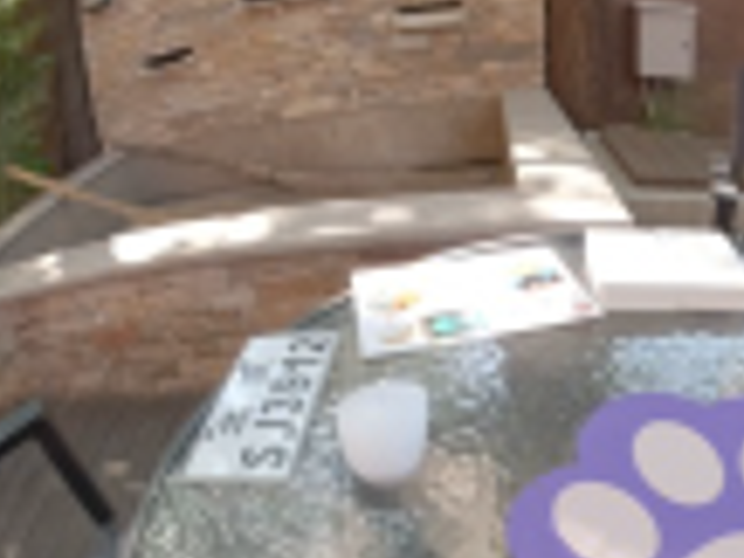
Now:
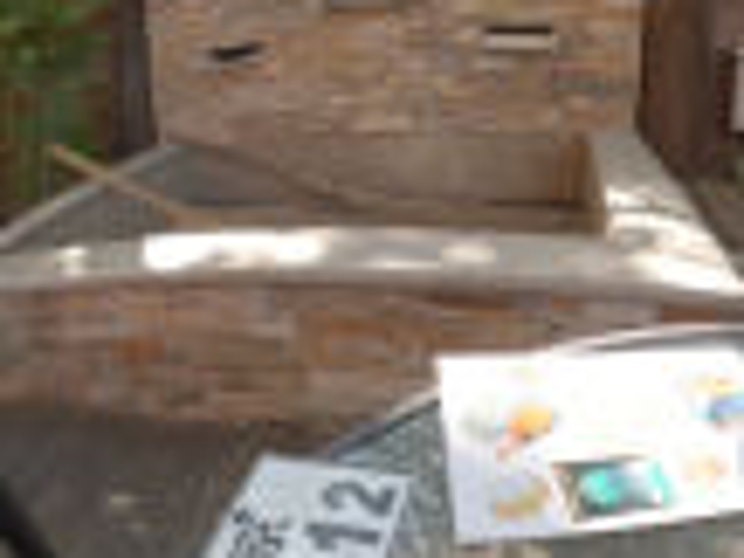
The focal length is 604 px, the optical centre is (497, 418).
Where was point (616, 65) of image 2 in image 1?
[522, 30]
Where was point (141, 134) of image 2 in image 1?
[86, 146]
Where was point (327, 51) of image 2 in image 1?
[253, 47]
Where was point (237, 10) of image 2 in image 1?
[167, 18]
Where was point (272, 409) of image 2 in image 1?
hidden
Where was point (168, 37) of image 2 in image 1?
[104, 52]
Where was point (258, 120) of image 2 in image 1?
[195, 118]
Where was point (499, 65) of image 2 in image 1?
[413, 42]
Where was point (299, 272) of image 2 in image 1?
[251, 247]
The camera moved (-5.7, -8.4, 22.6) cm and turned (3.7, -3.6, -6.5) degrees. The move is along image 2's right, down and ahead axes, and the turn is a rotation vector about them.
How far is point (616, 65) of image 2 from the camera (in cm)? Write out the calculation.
In image 1: (522, 30)
Lens distortion: too large to triangulate
Depth by eye ≈ 245.4 cm
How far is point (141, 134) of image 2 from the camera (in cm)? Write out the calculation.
In image 1: (86, 146)
Lens distortion: too large to triangulate
Depth by eye ≈ 275.7 cm
